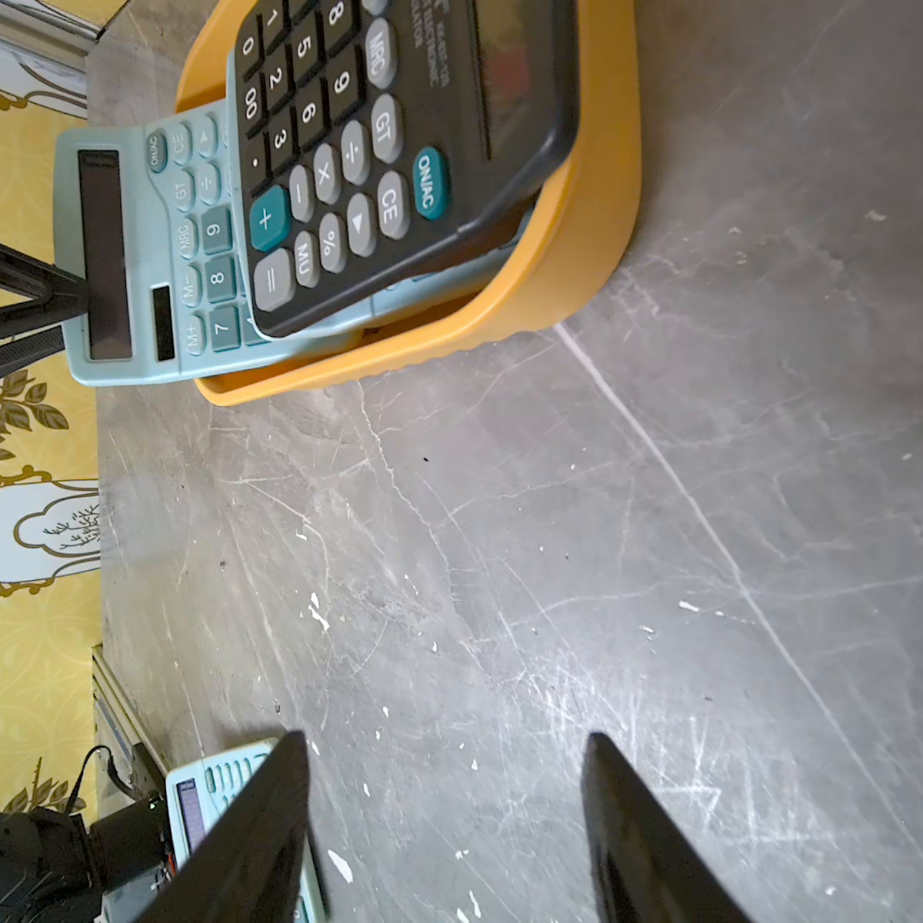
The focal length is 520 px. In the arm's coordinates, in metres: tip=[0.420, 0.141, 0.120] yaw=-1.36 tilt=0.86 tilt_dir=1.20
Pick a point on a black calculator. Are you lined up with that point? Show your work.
Black calculator: at (408, 107)
Going straight down, the gripper lands at: (674, 613)
Gap right in the picture ≈ -0.051 m
Gap up in the picture ≈ 0.147 m
Picture right, in the arm's axes = (cos(yaw), sin(yaw)) = (cos(-1.36), sin(-1.36)) = (0.209, -0.978)
Picture up, in the arm's axes = (-sin(yaw), cos(yaw)) = (0.978, 0.209)
Move = gap right × picture right + gap up × picture up = -0.051 × (0.209, -0.978) + 0.147 × (0.978, 0.209) = (0.133, 0.081) m
Target = tip + move = (0.420, 0.141) + (0.133, 0.081) = (0.553, 0.222) m
Distance to move = √(0.133² + 0.081²) = 0.156 m
Lined up (within 0.02 m)? 0.156 ≥ 0.02, so no
